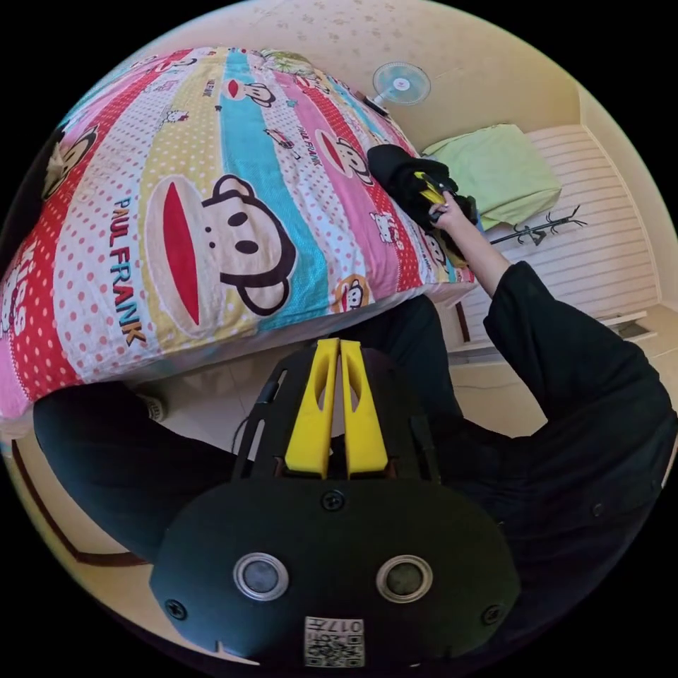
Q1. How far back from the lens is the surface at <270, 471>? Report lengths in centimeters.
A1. ~5.7 centimeters.

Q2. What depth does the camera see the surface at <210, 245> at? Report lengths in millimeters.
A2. ~168 millimeters.

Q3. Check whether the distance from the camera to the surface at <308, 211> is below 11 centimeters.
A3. No.

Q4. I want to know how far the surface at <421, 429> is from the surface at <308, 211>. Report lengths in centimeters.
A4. ~31.9 centimeters.

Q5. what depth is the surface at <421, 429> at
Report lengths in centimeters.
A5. ~7.2 centimeters.

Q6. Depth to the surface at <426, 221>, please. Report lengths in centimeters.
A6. ~50.6 centimeters.

